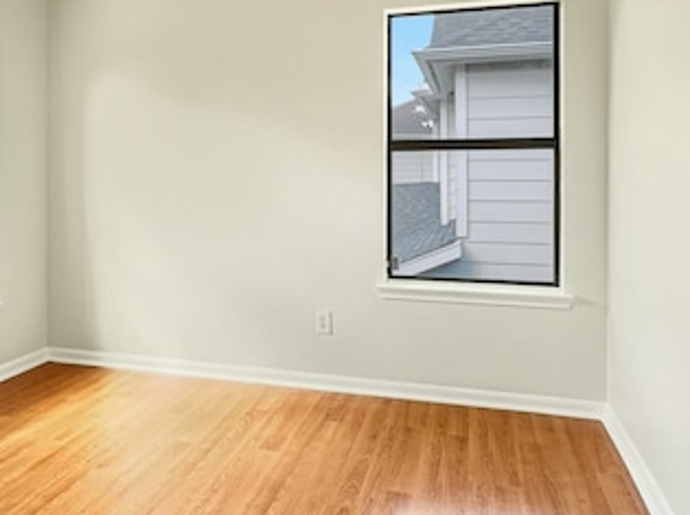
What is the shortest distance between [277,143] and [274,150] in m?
0.04

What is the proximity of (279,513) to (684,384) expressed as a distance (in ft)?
4.80

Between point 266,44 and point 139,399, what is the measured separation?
217 centimetres

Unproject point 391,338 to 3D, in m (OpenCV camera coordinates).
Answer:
(0.25, 0.47, 3.95)

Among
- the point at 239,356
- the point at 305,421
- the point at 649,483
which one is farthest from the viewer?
the point at 239,356

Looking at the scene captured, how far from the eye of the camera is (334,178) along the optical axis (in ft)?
13.0

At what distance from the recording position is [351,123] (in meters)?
3.93

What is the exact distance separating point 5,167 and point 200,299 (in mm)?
1441

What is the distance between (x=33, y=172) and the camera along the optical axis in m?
4.34

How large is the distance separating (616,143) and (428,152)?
0.98 metres

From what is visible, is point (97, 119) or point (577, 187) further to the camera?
point (97, 119)

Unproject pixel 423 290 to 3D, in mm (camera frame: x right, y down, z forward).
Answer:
(423, 189, 3867)

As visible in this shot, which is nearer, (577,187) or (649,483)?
(649,483)

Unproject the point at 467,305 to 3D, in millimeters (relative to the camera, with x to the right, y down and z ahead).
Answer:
(658, 271, 3835)

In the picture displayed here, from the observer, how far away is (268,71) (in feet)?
13.2

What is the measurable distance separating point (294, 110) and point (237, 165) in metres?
0.47

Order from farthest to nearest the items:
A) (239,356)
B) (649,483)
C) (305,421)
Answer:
(239,356)
(305,421)
(649,483)

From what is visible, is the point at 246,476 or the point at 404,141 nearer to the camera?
the point at 246,476

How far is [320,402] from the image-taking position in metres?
3.82

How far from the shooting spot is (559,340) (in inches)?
147

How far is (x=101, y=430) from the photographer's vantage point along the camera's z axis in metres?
3.26

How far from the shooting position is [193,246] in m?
4.21

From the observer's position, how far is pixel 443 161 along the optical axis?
3.95m
